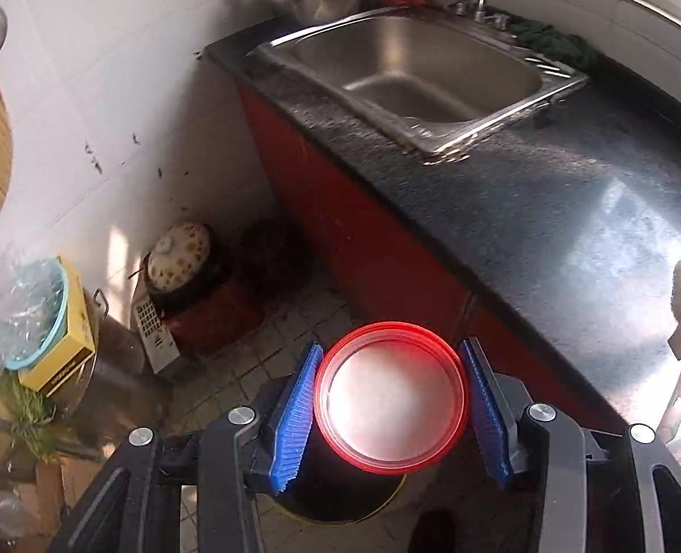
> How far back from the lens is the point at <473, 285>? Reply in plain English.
The distance between the lens and the point at <473, 285> is 277 millimetres.
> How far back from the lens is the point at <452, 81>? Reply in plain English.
The distance between the lens and the point at <452, 81> is 629 millimetres.
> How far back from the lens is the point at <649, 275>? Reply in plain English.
The distance between the lens and the point at <649, 275> is 235 millimetres.
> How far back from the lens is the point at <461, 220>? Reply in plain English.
The distance between the lens and the point at <461, 220> is 299 millimetres.
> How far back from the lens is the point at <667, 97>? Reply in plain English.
The distance between the lens and the point at <667, 97> is 330 millimetres.
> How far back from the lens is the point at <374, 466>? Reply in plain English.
The distance between the lens and the point at <374, 466> is 100 millimetres.
